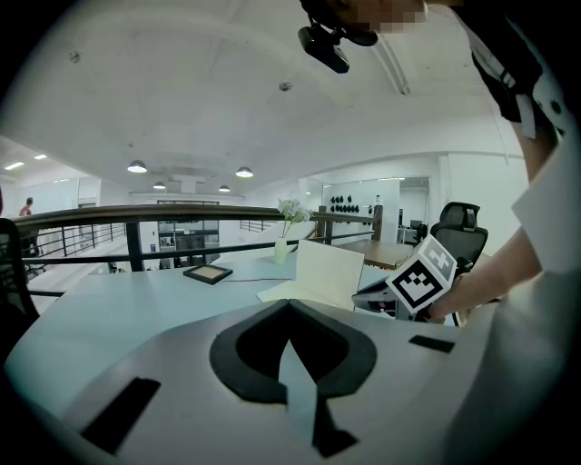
Of the surface at 359,172 and the surface at 261,273, which sits deeper in the scene?
[1] the surface at 359,172 [2] the surface at 261,273

[1] the surface at 359,172

I'd like the distance from the camera to the surface at 202,128.
[1] 2.6 m [2] 4.3 m [3] 7.1 m [4] 11.6 m

[1] 2.6 m

How far off is the surface at 301,289 from whoever took this picture?
[1] 0.4 m [2] 2.3 m [3] 0.7 m [4] 1.3 m

[1] 0.4 m

Estimate how far from the lens the surface at 282,109 is.
[1] 2.4 m [2] 1.6 m

[1] 2.4 m

